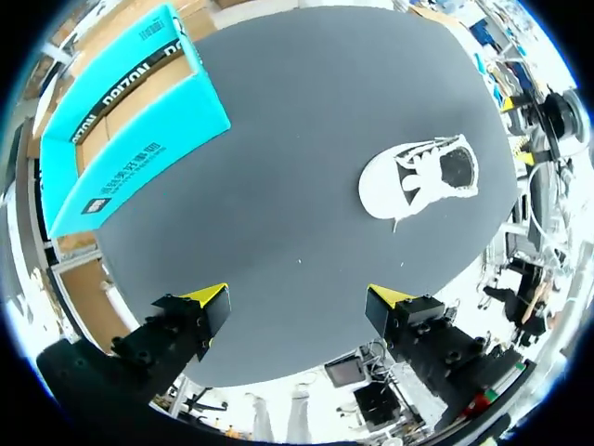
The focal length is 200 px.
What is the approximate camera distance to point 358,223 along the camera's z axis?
29.1 centimetres

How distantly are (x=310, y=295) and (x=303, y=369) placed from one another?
18.9 centimetres

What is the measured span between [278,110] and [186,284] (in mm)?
315

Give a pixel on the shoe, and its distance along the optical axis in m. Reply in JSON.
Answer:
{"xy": [418, 177], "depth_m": 0.218}

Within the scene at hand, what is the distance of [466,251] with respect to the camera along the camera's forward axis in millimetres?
331

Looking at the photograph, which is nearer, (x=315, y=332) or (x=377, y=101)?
(x=377, y=101)

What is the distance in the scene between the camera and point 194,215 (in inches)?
10.43

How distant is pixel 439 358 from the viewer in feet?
0.126

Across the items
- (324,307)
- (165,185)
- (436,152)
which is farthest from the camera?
(324,307)

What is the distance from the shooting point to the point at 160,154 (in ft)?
0.659

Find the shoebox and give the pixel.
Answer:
(120,122)

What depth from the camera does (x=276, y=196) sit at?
0.275 metres

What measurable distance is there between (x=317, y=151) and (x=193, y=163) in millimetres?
187

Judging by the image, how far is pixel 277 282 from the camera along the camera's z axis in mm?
289

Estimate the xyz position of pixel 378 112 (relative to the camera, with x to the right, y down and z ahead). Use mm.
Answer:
(133, -178, 276)

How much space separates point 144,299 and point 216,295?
1.096ft

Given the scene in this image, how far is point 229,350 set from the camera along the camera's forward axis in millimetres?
296

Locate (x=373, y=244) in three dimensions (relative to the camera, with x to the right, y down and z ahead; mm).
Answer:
(120, 42, 298)

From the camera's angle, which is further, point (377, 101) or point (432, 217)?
point (432, 217)
